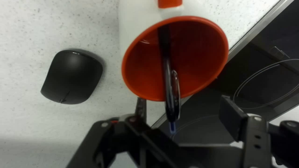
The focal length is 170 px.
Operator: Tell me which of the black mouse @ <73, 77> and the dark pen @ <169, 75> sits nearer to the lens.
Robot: the dark pen
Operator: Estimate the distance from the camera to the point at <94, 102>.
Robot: 30.4cm
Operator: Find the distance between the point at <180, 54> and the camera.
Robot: 17.5cm
